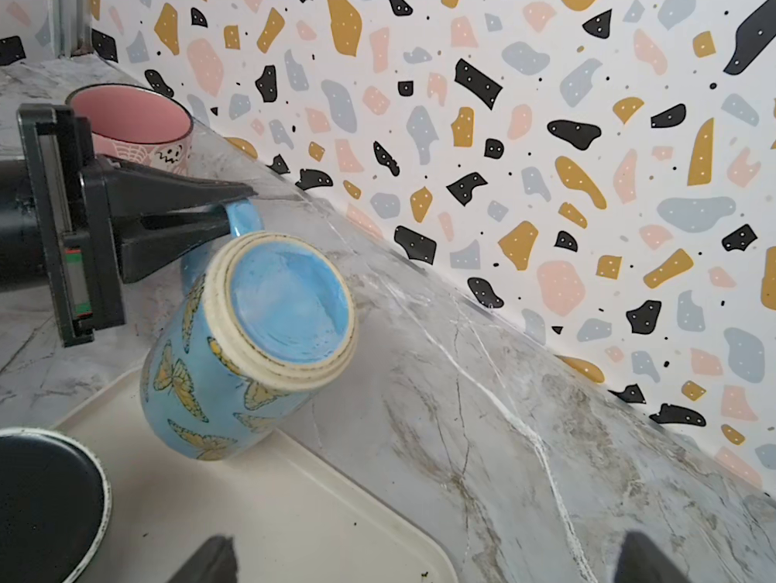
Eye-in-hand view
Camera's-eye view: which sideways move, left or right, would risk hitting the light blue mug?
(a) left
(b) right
a

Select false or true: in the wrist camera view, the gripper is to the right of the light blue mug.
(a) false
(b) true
b

